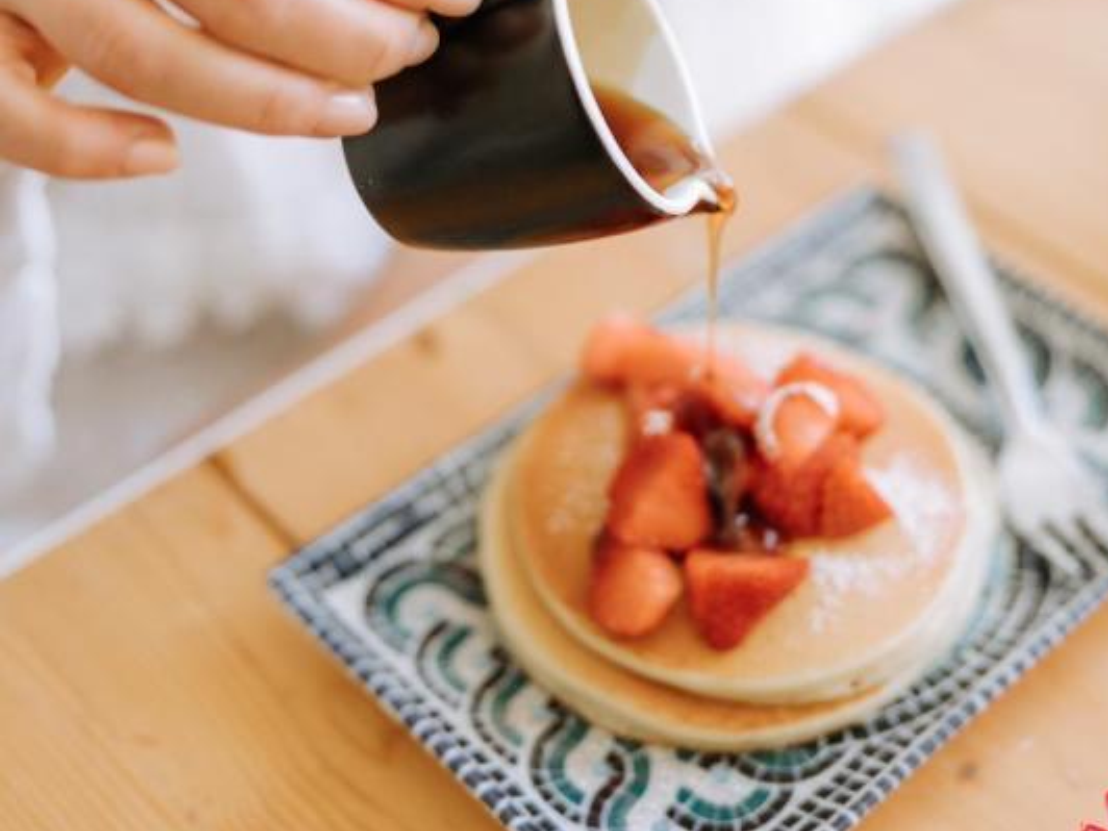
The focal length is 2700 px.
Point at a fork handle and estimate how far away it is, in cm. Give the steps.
Location: (967, 275)
Endpoints: (904, 134), (1031, 427)
Apparent size = √((1031 − 904)² + (427 − 134)²) = 319 px
Real size ≈ 8.1 cm
Distance from the camera = focal length × real size ÷ apparent size = 2700 × 8.1 ÷ 319 = 68.6 cm
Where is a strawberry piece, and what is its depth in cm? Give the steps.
Location: (736, 590)
Endpoints: (690, 611), (804, 563)
Apparent size = √((804 − 690)² + (611 − 563)²) = 124 px
Real size ≈ 2.6 cm
Distance from the camera = focal length × real size ÷ apparent size = 2700 × 2.6 ÷ 124 = 56.6 cm
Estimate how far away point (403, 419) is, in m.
0.652
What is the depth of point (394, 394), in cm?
65.9
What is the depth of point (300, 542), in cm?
61.9
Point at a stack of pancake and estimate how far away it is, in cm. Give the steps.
Location: (804, 636)
Endpoints: (488, 594), (988, 557)
Apparent size = √((988 − 488)² + (594 − 557)²) = 501 px
Real size ≈ 10.9 cm
Distance from the camera = focal length × real size ÷ apparent size = 2700 × 10.9 ÷ 501 = 58.7 cm
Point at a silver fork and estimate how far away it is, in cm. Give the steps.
Location: (988, 325)
Endpoints: (904, 134), (1079, 575)
Apparent size = √((1079 − 904)² + (575 − 134)²) = 474 px
Real size ≈ 11.3 cm
Distance from the camera = focal length × real size ÷ apparent size = 2700 × 11.3 ÷ 474 = 64.4 cm
